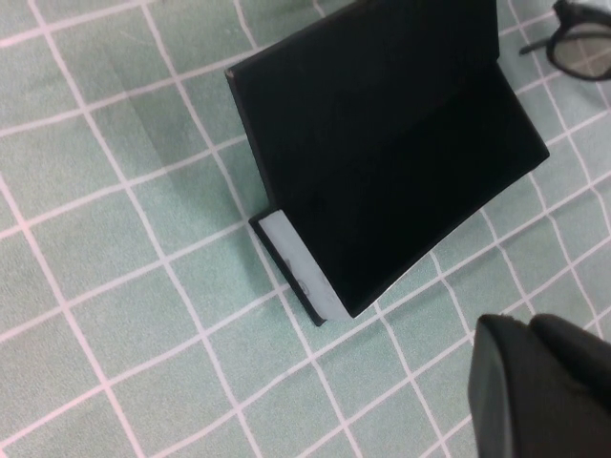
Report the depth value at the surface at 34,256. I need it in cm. Approx. 25 centimeters.
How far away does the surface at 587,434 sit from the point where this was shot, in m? Approx. 0.07 meters.
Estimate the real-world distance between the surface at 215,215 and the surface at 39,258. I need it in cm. Approx. 8 centimeters.
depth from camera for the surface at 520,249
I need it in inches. Approx. 14 inches.
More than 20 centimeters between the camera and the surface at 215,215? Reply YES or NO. YES.
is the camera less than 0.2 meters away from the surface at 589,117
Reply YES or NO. NO.
